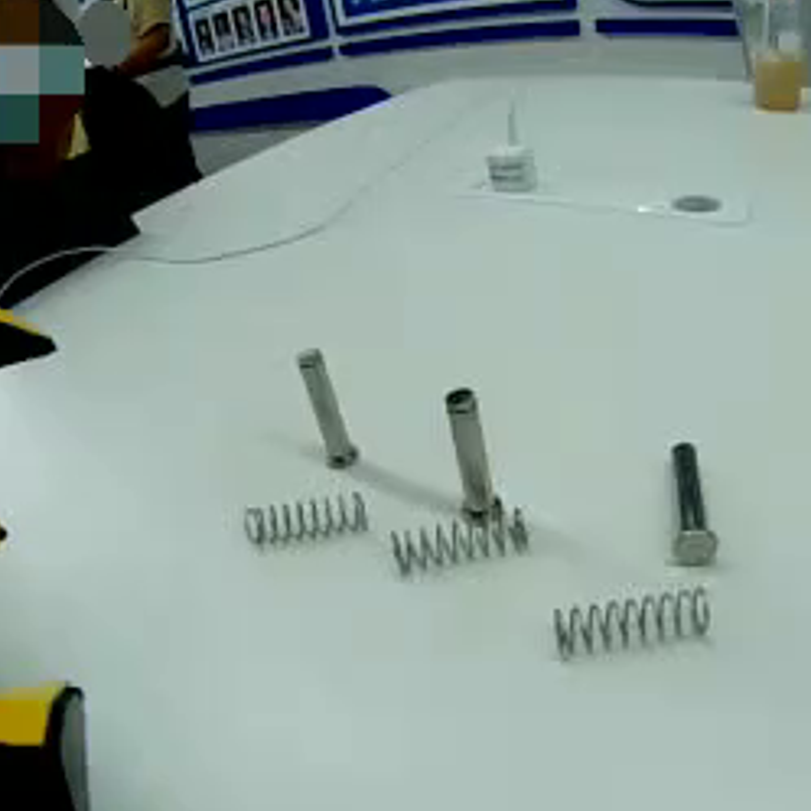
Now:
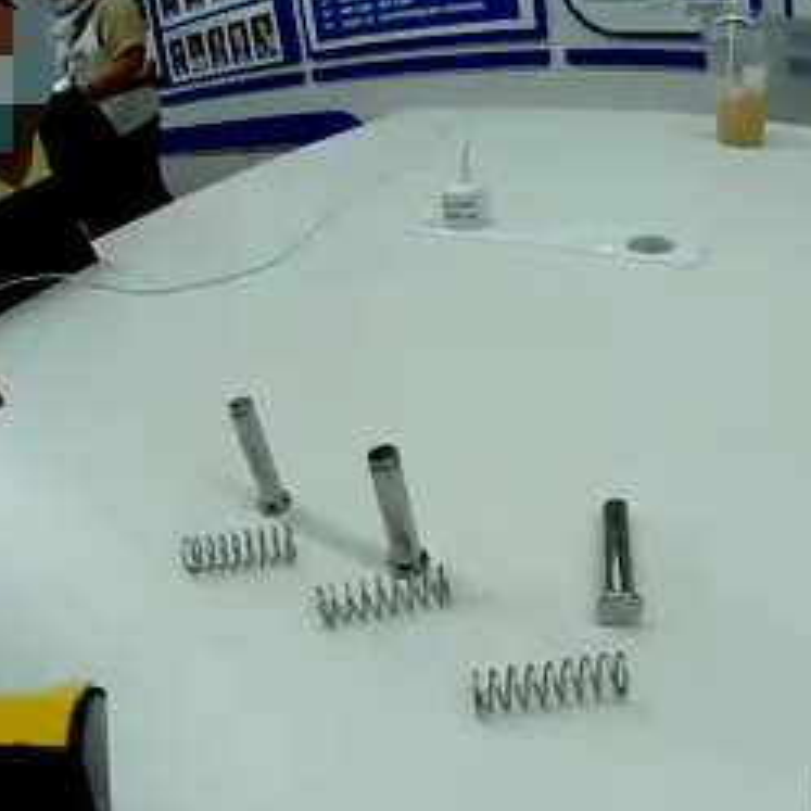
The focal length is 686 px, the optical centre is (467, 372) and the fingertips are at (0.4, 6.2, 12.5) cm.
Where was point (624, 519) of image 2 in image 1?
[694, 463]
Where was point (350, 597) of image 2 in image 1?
[426, 543]
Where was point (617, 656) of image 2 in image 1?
[696, 593]
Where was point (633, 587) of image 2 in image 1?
[707, 527]
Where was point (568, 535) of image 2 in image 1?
[638, 479]
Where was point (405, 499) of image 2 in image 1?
[481, 444]
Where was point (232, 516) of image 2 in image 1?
[299, 477]
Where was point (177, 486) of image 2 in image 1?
[241, 449]
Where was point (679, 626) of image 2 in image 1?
[752, 565]
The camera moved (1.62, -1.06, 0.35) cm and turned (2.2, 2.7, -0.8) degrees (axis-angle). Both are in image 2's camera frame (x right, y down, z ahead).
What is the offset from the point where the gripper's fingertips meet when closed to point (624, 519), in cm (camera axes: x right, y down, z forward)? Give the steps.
In image 1: (694, 463)
Lens distortion: too large to triangulate
Estimated depth ≈ 26.4 cm
Right of the camera ≈ 6.3 cm
Down from the camera ≈ 5.9 cm
From the fingertips = (right, down, depth) - fingertips = (6.3, 5.9, 26.4) - (0.4, 6.2, 12.5) = (5.9, -0.3, 13.9) cm
Between the fingers? no
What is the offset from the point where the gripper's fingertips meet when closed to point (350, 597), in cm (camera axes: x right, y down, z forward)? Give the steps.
In image 1: (426, 543)
Lens distortion: too large to triangulate
Estimated depth ≈ 25.2 cm
Right of the camera ≈ -4.5 cm
Down from the camera ≈ 8.7 cm
From the fingertips = (right, down, depth) - fingertips = (-4.5, 8.7, 25.2) - (0.4, 6.2, 12.5) = (-4.9, 2.5, 12.7) cm
Between the fingers? no
